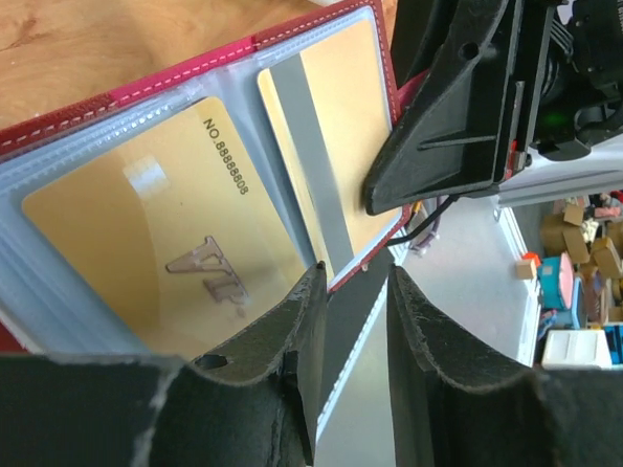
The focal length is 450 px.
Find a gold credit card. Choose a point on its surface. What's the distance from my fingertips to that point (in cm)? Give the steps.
Where the fingertips would meet: pixel (357, 273), depth: about 14.9 cm
Gold credit card: pixel (158, 218), depth: about 12.8 cm
Ahead = object depth - fingertip depth = 12.8 - 14.9 = -2.1 cm
Right of the fingertips: about -5.6 cm
Down from the fingertips: about -1.8 cm
Straight-line distance = sqrt(ahead^2 + right^2 + down^2) = sqrt((-2.1)^2 + (-5.6)^2 + (-1.8)^2) = 6.2 cm
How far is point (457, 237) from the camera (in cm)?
65.9
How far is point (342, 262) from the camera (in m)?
0.18
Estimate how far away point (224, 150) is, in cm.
13.6
